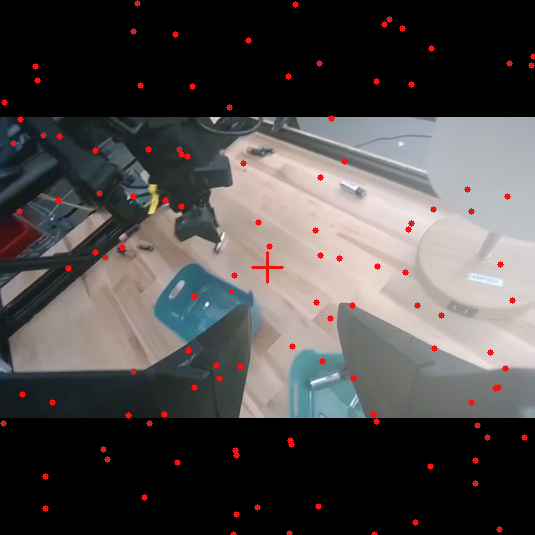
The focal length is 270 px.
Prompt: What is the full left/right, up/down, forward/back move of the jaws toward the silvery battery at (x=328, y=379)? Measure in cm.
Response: Looks like 5.5 cm to the right, 18.5 cm down and 16.3 cm forward.

